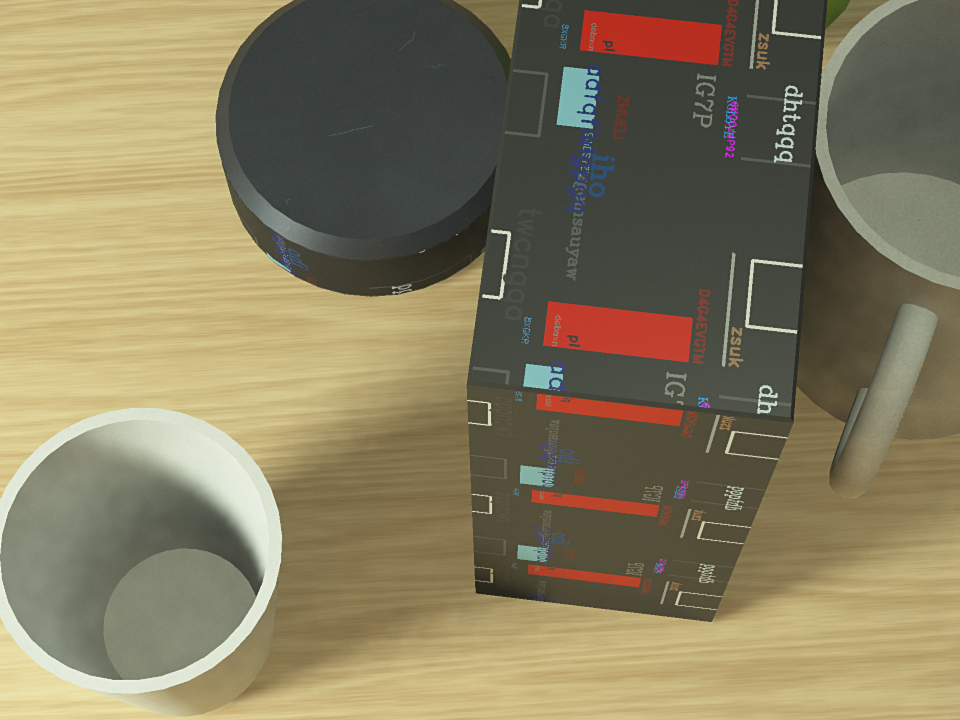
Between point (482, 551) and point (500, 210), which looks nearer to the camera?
point (500, 210)

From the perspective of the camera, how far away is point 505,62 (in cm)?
58.8

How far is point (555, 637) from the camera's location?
56.7 cm

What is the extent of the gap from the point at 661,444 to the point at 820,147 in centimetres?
10.3

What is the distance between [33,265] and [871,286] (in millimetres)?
241

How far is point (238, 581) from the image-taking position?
22.39 inches

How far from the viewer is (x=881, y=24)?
1.682ft

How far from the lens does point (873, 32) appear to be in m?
0.513

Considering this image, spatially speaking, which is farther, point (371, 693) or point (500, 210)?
point (371, 693)

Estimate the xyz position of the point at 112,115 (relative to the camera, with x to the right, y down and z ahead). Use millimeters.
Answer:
(-107, -71, 621)

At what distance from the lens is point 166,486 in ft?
1.758

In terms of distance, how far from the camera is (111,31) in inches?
24.82

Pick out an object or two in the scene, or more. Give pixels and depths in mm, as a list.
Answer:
- cup (142, 560): 571 mm
- can (365, 140): 579 mm

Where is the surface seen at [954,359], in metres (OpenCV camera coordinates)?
(0.117, 0.000, 0.525)

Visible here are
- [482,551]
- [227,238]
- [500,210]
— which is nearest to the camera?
[500,210]

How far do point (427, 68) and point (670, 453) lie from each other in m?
0.187

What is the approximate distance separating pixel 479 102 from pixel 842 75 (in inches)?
4.28

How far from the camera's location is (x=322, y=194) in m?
0.573
